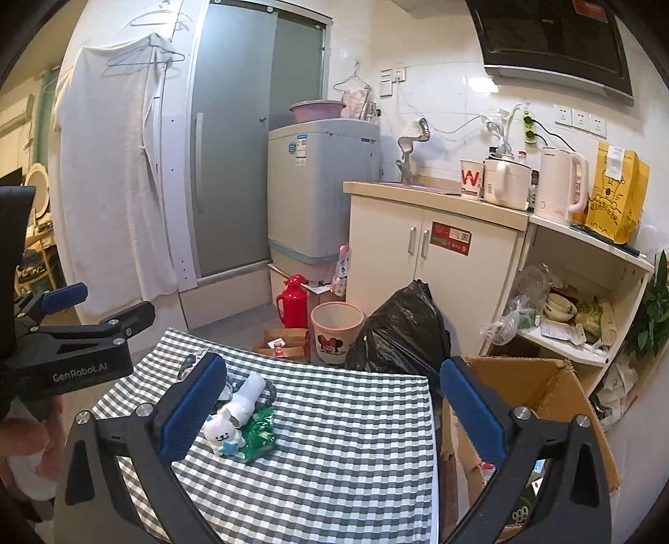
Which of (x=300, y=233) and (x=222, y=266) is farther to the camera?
(x=222, y=266)

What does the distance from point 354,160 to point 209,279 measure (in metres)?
1.00

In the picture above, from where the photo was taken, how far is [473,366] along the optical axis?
338 millimetres

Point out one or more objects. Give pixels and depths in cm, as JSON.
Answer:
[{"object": "counter cup", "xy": [471, 178], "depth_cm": 69.8}, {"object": "cardboard box", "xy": [544, 389], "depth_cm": 32.5}]

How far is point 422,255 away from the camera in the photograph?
881 mm

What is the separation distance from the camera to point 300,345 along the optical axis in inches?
36.51

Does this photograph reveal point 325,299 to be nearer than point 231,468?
No

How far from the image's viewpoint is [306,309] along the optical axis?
1229 millimetres

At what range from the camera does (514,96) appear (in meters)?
0.69

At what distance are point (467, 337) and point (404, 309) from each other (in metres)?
0.26

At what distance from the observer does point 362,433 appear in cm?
33.6

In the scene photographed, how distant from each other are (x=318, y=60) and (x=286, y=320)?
171.3 centimetres

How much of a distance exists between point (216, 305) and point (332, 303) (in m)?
0.71

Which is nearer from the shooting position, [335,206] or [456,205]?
[456,205]

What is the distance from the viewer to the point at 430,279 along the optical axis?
0.88 meters

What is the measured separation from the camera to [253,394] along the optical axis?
36.0cm

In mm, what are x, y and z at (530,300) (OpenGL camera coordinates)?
(656, -65, -680)

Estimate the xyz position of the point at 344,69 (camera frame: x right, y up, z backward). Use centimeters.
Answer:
(6.9, 140.0, -128.6)
